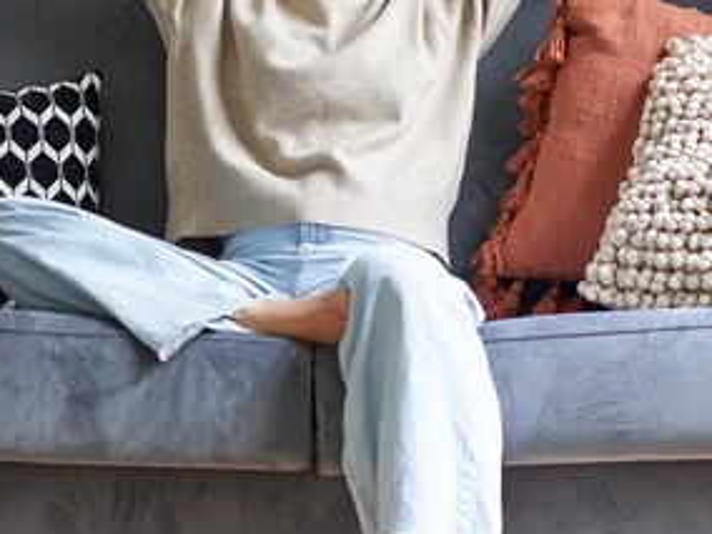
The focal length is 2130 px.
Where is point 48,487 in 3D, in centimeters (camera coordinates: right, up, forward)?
(-37, -27, 257)

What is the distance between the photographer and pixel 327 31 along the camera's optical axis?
3.01 meters

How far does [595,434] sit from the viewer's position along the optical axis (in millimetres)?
2485

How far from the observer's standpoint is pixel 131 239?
2.67m

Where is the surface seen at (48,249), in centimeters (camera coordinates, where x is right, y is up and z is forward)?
(-38, 2, 262)

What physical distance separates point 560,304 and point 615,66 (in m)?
0.34

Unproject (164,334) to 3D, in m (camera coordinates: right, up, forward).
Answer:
(-0.23, -0.08, 2.52)

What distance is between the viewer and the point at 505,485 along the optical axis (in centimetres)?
256

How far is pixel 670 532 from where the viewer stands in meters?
2.57

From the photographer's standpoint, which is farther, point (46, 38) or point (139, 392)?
point (46, 38)

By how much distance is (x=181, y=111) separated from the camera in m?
3.02

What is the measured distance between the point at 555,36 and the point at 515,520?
823 millimetres

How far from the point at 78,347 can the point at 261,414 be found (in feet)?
0.77

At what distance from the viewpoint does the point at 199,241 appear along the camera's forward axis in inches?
120

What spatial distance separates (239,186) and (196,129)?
0.42ft

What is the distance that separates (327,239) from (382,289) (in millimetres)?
446

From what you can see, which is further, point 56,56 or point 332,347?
point 56,56

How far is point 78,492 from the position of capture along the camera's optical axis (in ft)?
8.43

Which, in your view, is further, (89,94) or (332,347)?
(89,94)

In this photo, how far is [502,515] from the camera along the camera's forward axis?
2551 mm

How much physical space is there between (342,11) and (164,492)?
2.67 ft
